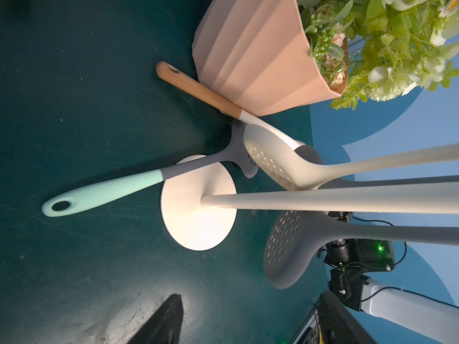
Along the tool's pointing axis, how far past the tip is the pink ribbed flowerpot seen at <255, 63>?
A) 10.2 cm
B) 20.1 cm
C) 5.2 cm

B

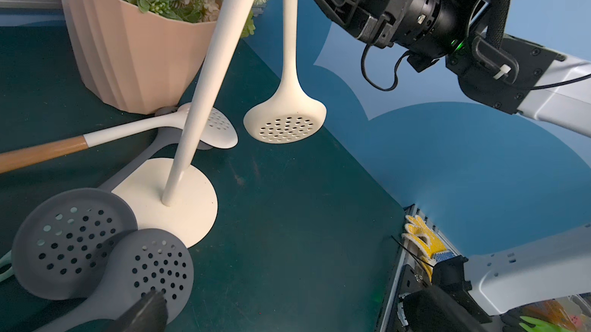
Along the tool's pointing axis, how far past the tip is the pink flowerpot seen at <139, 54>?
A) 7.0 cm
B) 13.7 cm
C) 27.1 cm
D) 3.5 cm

C

